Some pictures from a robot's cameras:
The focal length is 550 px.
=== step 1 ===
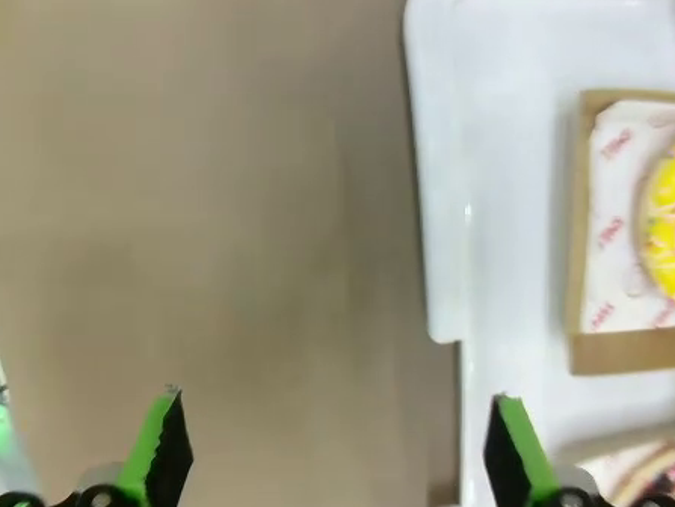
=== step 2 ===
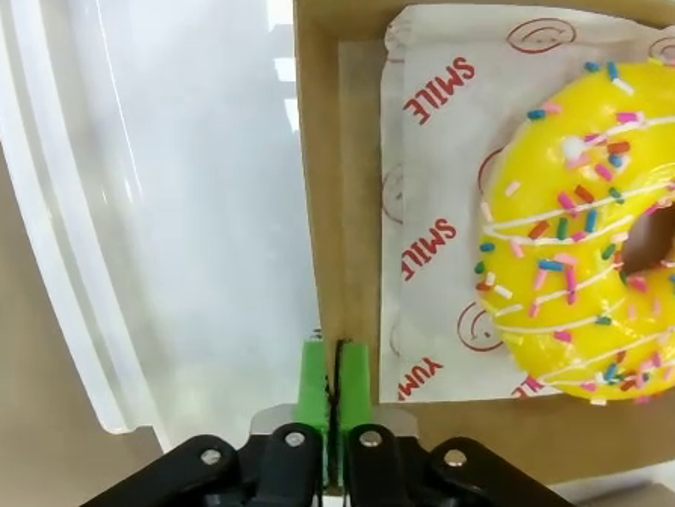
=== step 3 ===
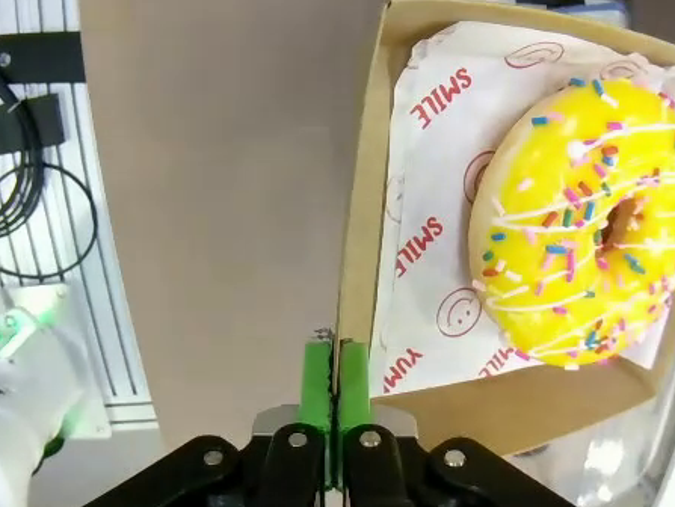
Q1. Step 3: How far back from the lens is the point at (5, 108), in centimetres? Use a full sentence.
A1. Looking through the camera, the point at (5, 108) is about 52.4 centimeters away.

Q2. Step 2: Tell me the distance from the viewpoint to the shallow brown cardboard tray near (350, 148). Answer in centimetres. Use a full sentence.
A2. The camera sees the shallow brown cardboard tray near (350, 148) at a depth of 14.0 centimeters.

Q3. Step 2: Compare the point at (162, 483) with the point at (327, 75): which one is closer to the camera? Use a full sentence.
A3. From the camera's viewpoint, the closer of the point at (162, 483) and the point at (327, 75) is the point at (162, 483).

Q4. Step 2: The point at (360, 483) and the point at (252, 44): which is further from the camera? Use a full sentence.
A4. Checking the point at (360, 483) against the point at (252, 44), the farther from the camera turns out to be the point at (252, 44).

